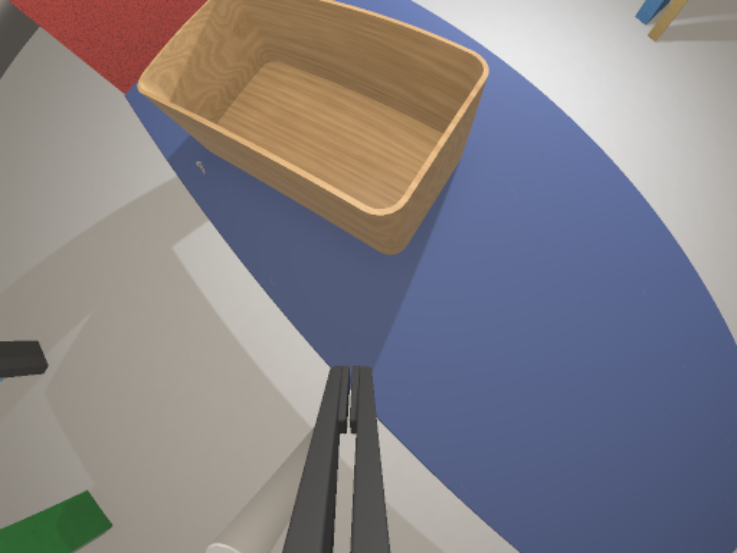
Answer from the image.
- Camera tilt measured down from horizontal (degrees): 81
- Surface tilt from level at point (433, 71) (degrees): 90
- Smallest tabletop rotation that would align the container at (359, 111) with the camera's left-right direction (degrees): 33
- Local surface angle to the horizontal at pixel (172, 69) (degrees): 90
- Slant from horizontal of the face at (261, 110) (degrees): 0
